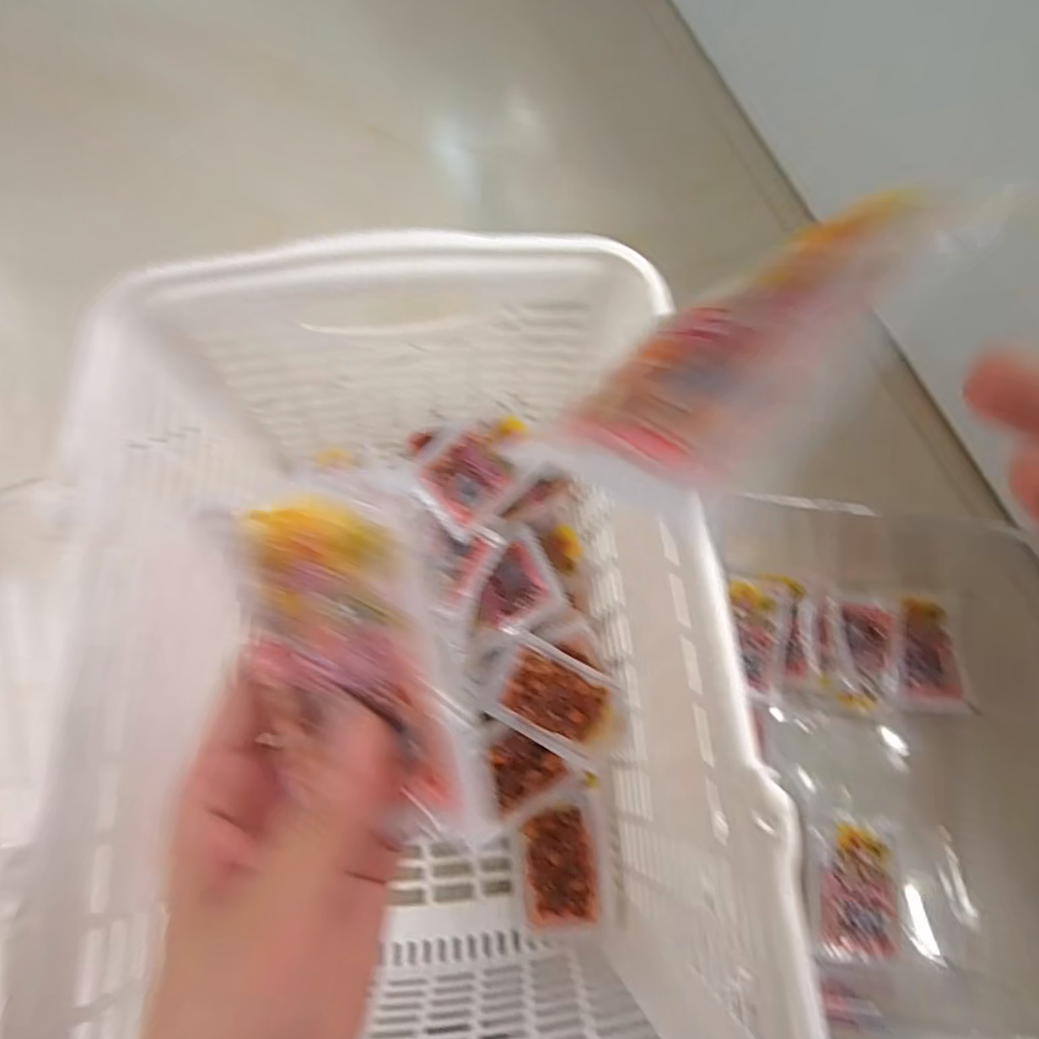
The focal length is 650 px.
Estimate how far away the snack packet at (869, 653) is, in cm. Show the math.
Endpoints: (866, 598), (866, 710)
Actual size: about 8.6 cm
Apparent size = 710 - 598 = 112 px
Distance from the camera = focal length * actual size / apparent size = 650 * 8.6 / 112 = 49.9 cm
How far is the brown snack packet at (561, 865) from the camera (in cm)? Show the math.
Endpoints: (561, 801), (571, 931)
Actual size: about 9.0 cm
Apparent size = sqrt((571 - 561)^2 + (931 - 801)^2) = 130 px
Distance from the camera = focal length * actual size / apparent size = 650 * 9.0 / 130 = 45.0 cm
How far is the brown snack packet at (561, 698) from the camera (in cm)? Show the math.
Endpoints: (485, 701), (619, 701)
Actual size: about 9.2 cm
Apparent size = 619 - 485 = 134 px
Distance from the camera = focal length * actual size / apparent size = 650 * 9.2 / 134 = 44.6 cm
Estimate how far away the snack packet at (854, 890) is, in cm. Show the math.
Endpoints: (858, 823), (858, 959)
Actual size: about 9.5 cm
Apparent size = 959 - 823 = 136 px
Distance from the camera = focal length * actual size / apparent size = 650 * 9.5 / 136 = 45.4 cm
